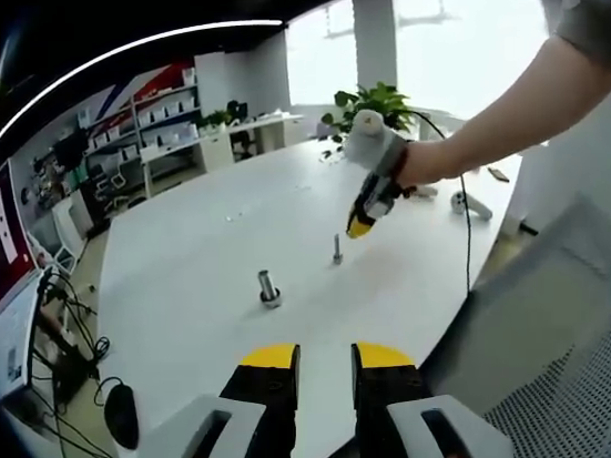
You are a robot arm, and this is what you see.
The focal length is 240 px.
Q: How far into the scene is the small stud at pixel [337, 250], counting from the camera, in centimetres?
A: Approx. 43.7 centimetres
Q: Tell me the distance between the camera and the point at [456, 69]. (Unit: centimetres)
A: Approx. 168.1 centimetres
Q: How far is the point at [456, 69] away from the small stud at pixel [337, 250], in centimetres?
A: Approx. 263.5 centimetres
Q: If I'm looking through this camera, how far away is the point at [140, 354], in centimetres?
A: Approx. 29.3 centimetres
